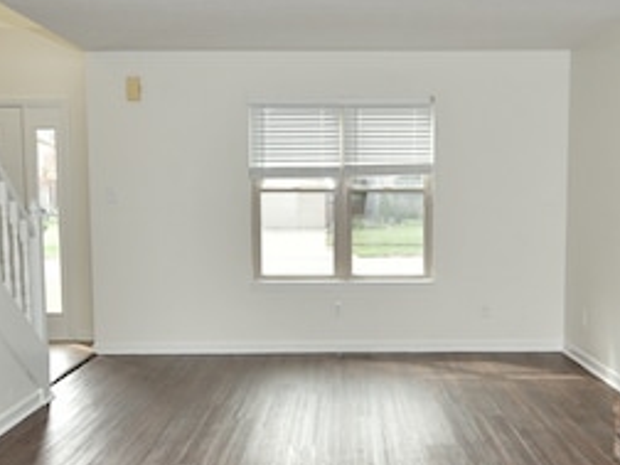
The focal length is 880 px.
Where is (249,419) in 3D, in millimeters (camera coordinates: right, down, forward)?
(-356, 1118, 5174)

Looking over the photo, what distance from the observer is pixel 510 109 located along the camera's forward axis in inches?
288

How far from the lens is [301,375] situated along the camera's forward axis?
21.2 ft

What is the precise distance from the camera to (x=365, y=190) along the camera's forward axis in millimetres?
7442

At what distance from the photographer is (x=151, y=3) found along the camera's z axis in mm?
5452

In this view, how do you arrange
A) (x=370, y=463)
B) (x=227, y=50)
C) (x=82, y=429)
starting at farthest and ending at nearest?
(x=227, y=50), (x=82, y=429), (x=370, y=463)

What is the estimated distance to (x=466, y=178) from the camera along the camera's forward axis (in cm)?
735

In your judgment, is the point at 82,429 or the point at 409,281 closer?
the point at 82,429

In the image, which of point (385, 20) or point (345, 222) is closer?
point (385, 20)

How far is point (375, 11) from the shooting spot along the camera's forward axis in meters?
5.68

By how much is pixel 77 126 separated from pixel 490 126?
355cm

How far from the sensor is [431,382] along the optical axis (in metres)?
6.10

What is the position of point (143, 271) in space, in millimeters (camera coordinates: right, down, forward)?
(-1388, 342, 7428)

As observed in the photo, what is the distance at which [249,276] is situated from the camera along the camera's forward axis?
7.42 m

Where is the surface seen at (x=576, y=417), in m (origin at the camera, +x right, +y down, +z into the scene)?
(1.58, 1.10, 5.07)

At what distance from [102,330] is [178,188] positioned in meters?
1.37

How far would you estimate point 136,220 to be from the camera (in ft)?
24.4

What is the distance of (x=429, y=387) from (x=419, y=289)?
1.56m

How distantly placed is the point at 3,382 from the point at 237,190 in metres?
2.89

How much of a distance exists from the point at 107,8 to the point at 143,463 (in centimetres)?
286

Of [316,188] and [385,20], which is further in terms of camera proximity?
[316,188]

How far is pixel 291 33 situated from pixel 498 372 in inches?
115

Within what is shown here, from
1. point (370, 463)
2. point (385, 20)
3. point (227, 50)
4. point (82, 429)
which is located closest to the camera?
point (370, 463)
